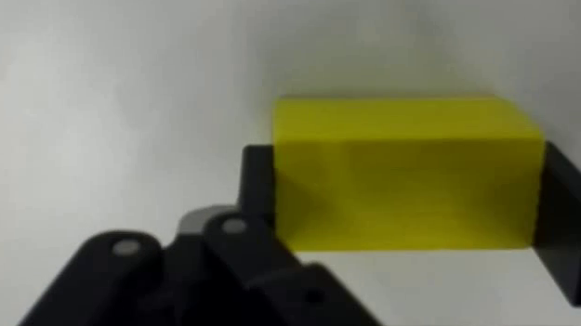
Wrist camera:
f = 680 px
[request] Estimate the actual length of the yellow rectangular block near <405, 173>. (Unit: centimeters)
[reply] 5.8 cm
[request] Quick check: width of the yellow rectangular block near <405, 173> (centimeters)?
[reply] 3.7 cm
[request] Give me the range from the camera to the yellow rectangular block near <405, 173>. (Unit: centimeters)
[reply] 14.9 cm
